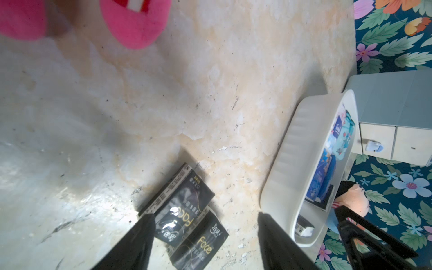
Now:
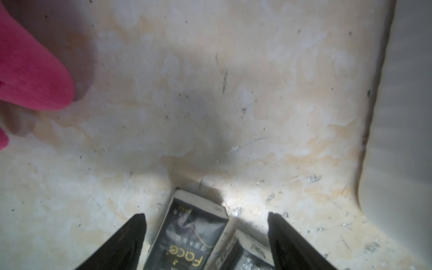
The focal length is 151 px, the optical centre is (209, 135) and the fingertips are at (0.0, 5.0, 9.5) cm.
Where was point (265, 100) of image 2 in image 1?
[247, 125]
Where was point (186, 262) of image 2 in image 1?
[182, 222]
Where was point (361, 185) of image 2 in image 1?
[264, 190]
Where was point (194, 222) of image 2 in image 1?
[199, 191]
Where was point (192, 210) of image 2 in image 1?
[200, 182]
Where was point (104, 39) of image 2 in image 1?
[182, 18]
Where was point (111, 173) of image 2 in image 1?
[132, 130]
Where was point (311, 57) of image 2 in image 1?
[269, 114]
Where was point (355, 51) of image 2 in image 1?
[281, 121]
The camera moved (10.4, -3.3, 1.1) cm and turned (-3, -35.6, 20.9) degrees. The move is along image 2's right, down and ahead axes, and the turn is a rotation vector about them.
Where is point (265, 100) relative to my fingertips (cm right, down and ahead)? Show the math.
Match in image 1: (247, 125)
Lens distortion: small
With the camera's turn undone = (247, 125) rotated by (3, 35.6, -20.9) degrees = (372, 68)
Shift in x = 372 − 265 = 107 px
Pixels from centre = 372 − 209 = 163 px
Depth = (focal length × move right − pixels from centre × move ahead) / shift = (151 × 10.4 − 163 × 1.1) / 107 = (1570.4 − 179.3) / 107 = 1391.1 / 107 = 13.0 cm
Right of the camera ≈ 4.8 cm
Down from the camera ≈ -2.8 cm
Offset = (right, down, depth) − fingertips = (4.8, -2.8, 13.0) − (0.0, 5.0, 9.5) = (4.8, -7.8, 3.5) cm
Between the fingers? no
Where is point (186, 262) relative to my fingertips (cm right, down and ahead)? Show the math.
Match in image 1: (182, 222)
Lens distortion: small
With the camera's turn undone = (182, 222) rotated by (3, 35.6, -20.9) degrees = (316, 210)
Shift in x = 316 − 186 = 130 px
Pixels from centre = 316 − 209 = 107 px
Depth = (focal length × move right − pixels from centre × move ahead) / shift = (151 × 10.4 − 107 × 1.1) / 130 = (1570.4 − 117.7) / 130 = 1452.7 / 130 = 11.2 cm
Right of the camera ≈ -1.7 cm
Down from the camera ≈ 8.8 cm
Offset = (right, down, depth) − fingertips = (-1.7, 8.8, 11.2) − (0.0, 5.0, 9.5) = (-1.7, 3.8, 1.7) cm
Between the fingers? no
